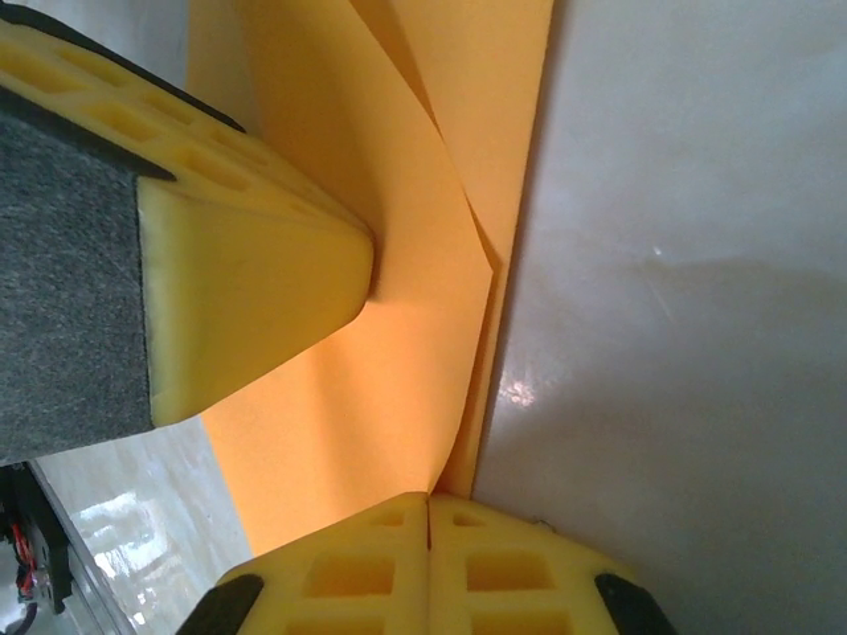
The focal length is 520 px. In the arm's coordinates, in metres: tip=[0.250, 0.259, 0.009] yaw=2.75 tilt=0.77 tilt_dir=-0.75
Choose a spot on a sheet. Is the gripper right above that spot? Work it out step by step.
Sheet: pixel (399, 398)
Spot straight below the gripper: (432, 516)
Gap right in the image ≈ -0.007 m
Gap up in the image ≈ 0.021 m
Image right, in the arm's axes = (cos(yaw), sin(yaw)) = (cos(2.75), sin(2.75)) = (-0.924, 0.382)
Image up, in the arm's axes = (-sin(yaw), cos(yaw)) = (-0.382, -0.924)
Move = gap right · image right + gap up · image up = -0.007 · (-0.924, 0.382) + 0.021 · (-0.382, -0.924) = (-0.002, -0.022) m
Goal = tip + move = (0.250, 0.259) + (-0.002, -0.022) = (0.248, 0.237) m
Length of the move = √((-0.002)² + (-0.022)²) = 0.022 m
Lined up (within 0.02 m)? 0.022 ≥ 0.02, so no
